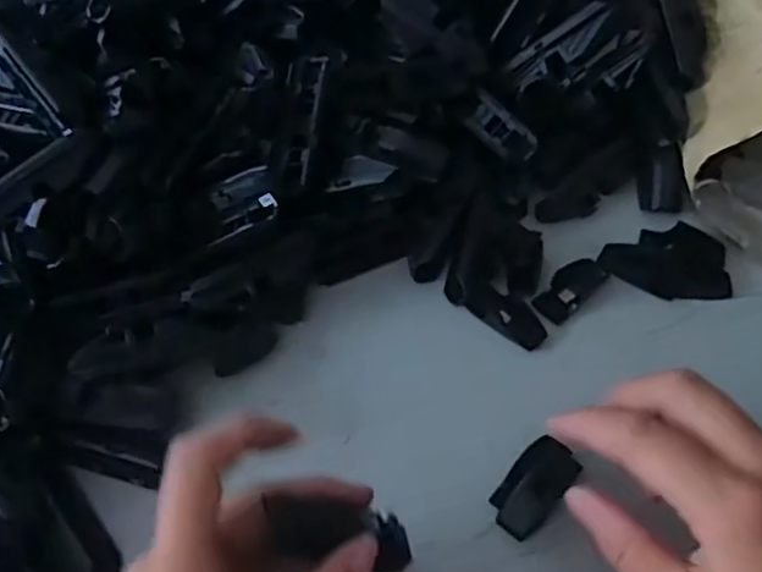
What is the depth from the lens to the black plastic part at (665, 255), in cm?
36.0
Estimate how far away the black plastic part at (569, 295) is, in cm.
35.9
